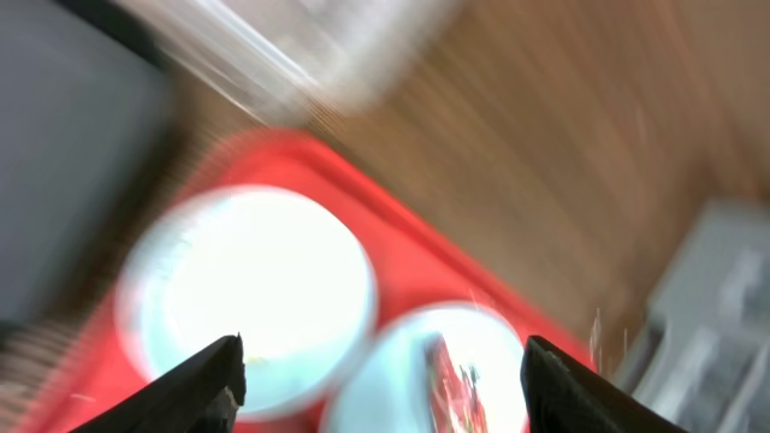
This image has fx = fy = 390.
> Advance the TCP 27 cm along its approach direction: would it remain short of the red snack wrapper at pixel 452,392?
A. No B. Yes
A
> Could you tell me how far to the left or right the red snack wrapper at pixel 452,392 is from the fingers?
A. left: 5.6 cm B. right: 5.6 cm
B
